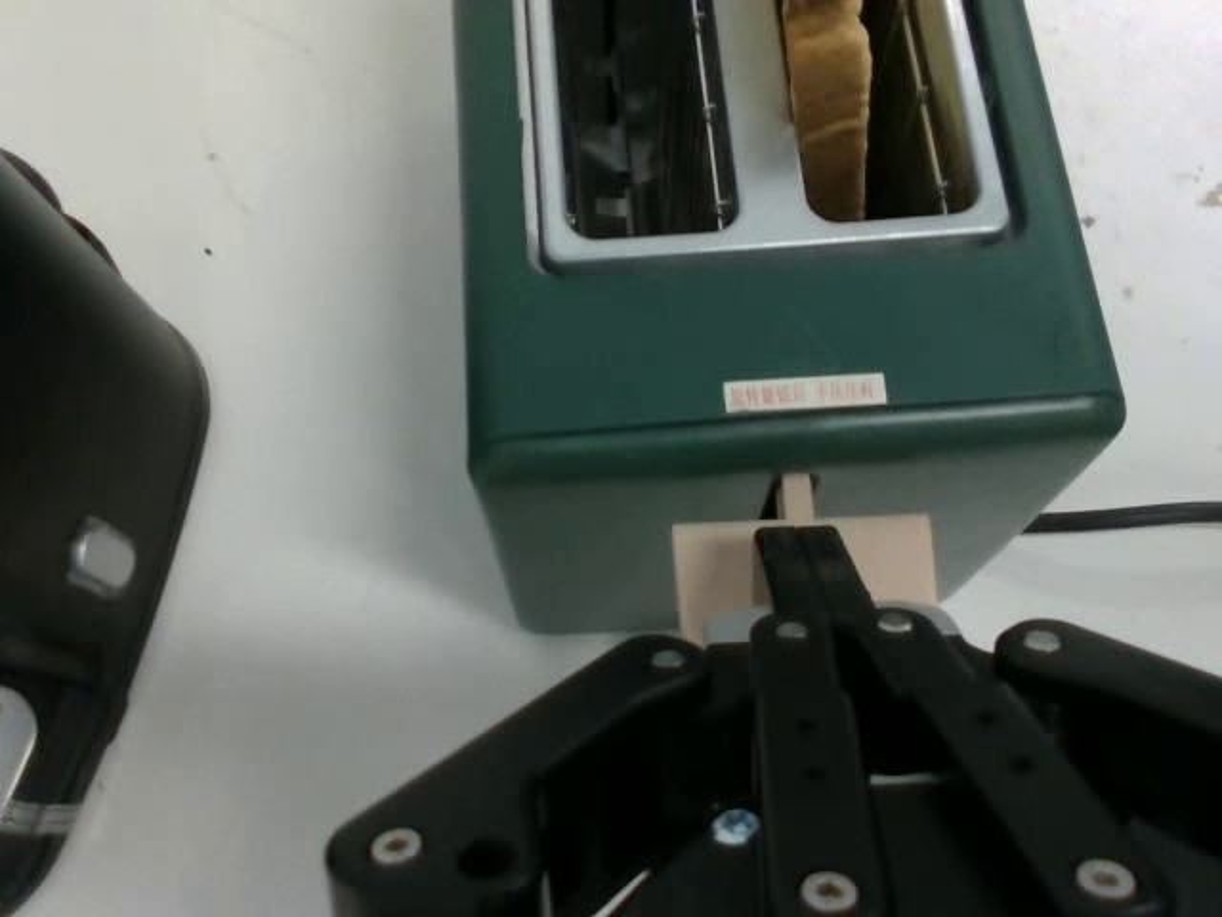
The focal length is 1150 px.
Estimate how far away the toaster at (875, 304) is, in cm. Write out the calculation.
Real size ≈ 12.2 cm
Edge pixels: (466, 317), (1097, 298)
Size in the image = √((1097 − 466)² + (317 − 298)²) = 631 px
Depth = focal length × real size ÷ size in the image = 1150 × 12.2 ÷ 631 = 22.2 cm
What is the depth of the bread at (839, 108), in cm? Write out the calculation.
Real size ≈ 1.6 cm
Edge pixels: (791, 114), (868, 106)
Size in the image = √((868 − 791)² + (114 − 106)²) = 77 px
Depth = focal length × real size ÷ size in the image = 1150 × 1.6 ÷ 77 = 23.9 cm
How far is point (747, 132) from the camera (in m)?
0.235
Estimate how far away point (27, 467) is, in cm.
28.3
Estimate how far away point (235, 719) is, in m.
0.350
